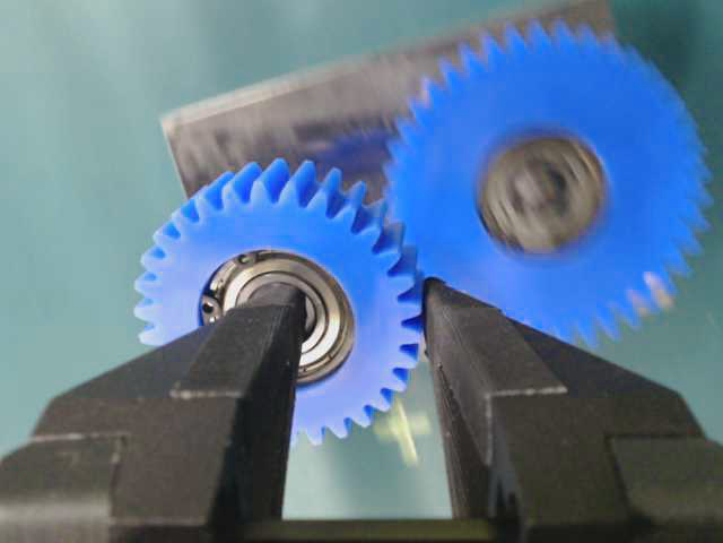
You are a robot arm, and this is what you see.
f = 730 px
**Find the depth of point (x=573, y=105). Answer in a sentence.**
The camera is separated from point (x=573, y=105) by 19.4 cm.

**What's the z-distance of the small gear at (x=373, y=286) from the camera? Answer in a sentence.**
The depth of the small gear at (x=373, y=286) is 16.6 cm.

**In terms of distance to the camera, which is greater: point (x=630, y=128) or point (x=389, y=24)? Answer in a sentence.**
Seen from the camera, of point (x=630, y=128) and point (x=389, y=24) the further one is point (x=389, y=24).

**i need the depth for point (x=17, y=35)
Answer in a sentence.**
The camera is separated from point (x=17, y=35) by 26.5 cm.

**Tell me the distance from the viewpoint to point (x=77, y=360). Answer in a sentence.**
The distance from the camera to point (x=77, y=360) is 29.6 cm.

**Which is farther away in this picture, point (x=142, y=386) or point (x=163, y=161)? Answer in a sentence.**
Of point (x=142, y=386) and point (x=163, y=161), the one with the larger depth is point (x=163, y=161).

